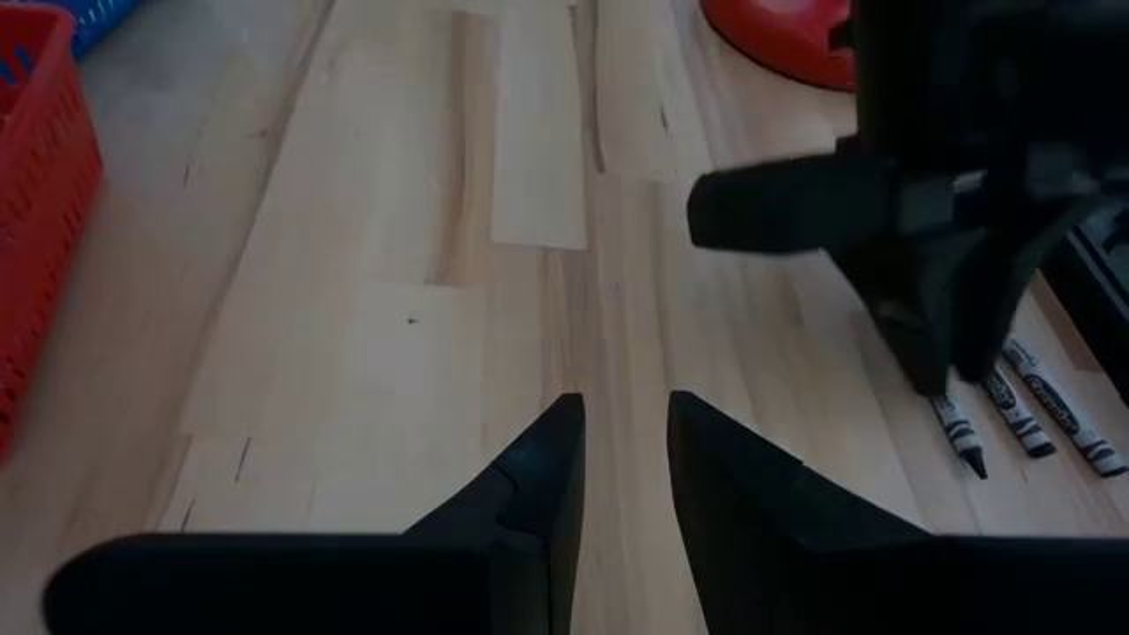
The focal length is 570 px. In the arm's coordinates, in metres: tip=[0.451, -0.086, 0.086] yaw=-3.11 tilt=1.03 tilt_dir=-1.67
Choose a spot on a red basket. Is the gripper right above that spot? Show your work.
Red basket: at (48, 143)
Spot straight below the gripper: (547, 549)
Gap right in the image: about -0.168 m
Gap up in the image: about 0.096 m
Image right, in the arm's axes = (cos(yaw), sin(yaw)) = (cos(-3.11), sin(-3.11)) = (-1.000, -0.032)
Image up, in the arm's axes = (-sin(yaw), cos(yaw)) = (0.032, -1.000)
Move = gap right * image right + gap up * image up = -0.168 * (-1.000, -0.032) + 0.096 * (0.032, -1.000) = (0.171, -0.091) m
Target = tip + move = (0.451, -0.086) + (0.171, -0.091) = (0.622, -0.177) m
Distance to move = sqrt(0.171^2 + (-0.091)^2) = 0.194 m
Lined up (within 0.02 m)? 0.194 >= 0.02, so no
